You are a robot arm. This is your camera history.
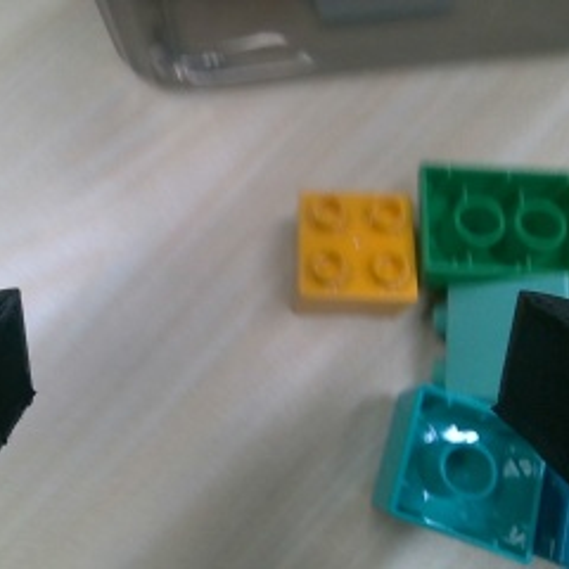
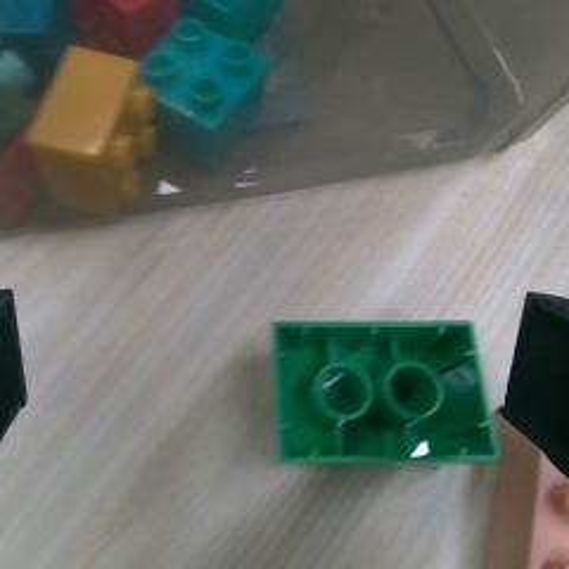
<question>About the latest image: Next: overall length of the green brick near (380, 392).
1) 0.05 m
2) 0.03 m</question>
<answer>1</answer>
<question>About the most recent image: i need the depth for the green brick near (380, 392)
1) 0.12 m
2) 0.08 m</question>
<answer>1</answer>
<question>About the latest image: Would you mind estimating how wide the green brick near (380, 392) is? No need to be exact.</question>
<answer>0.03 m</answer>
